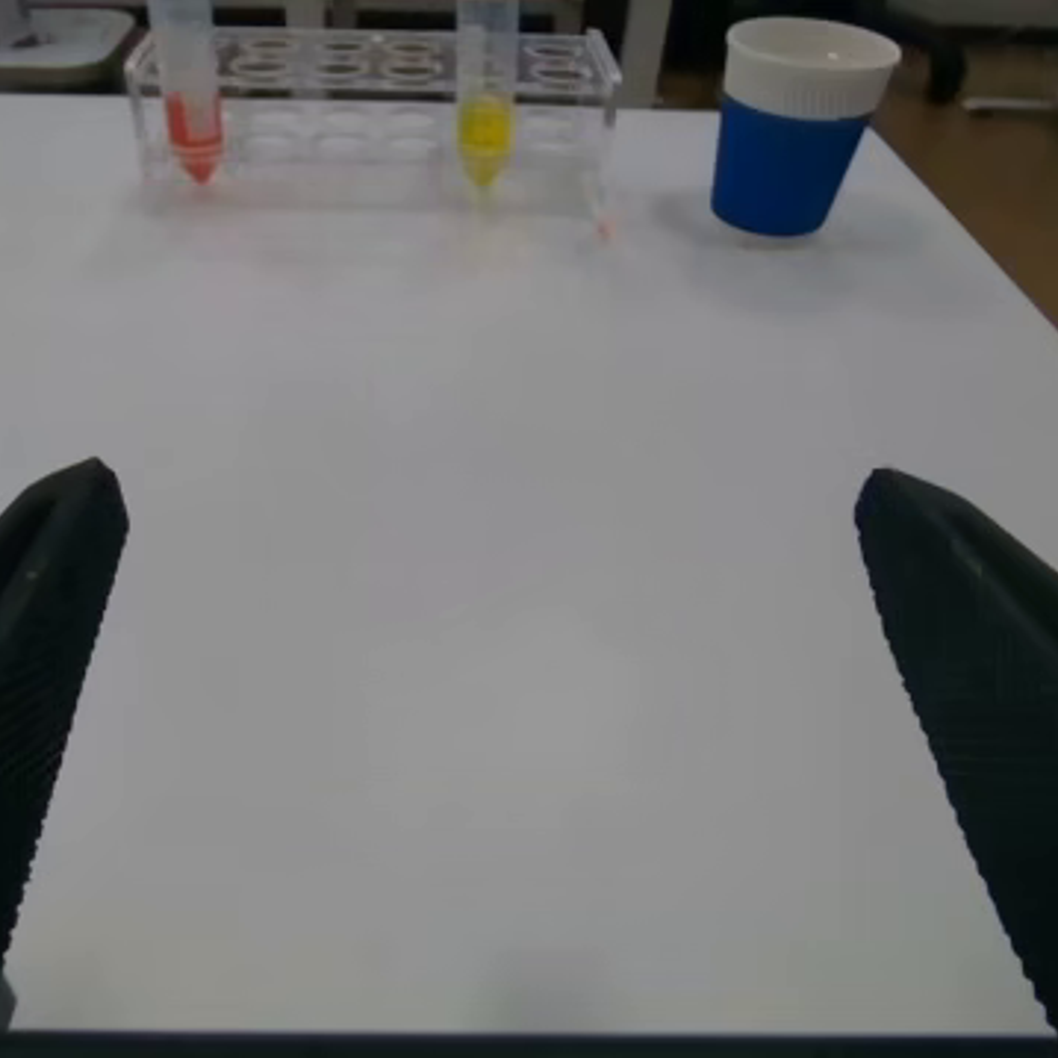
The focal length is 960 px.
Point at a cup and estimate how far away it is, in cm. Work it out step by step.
Location: (811, 66)
Endpoints: (722, 120), (860, 134)
Apparent size = sqrt((860 - 722)^2 + (134 - 120)^2) = 139 px
Actual size: about 6.4 cm
Depth = focal length * actual size / apparent size = 960 * 6.4 / 139 = 44.2 cm
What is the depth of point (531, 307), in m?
0.446
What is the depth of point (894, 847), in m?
0.251
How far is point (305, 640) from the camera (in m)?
0.297
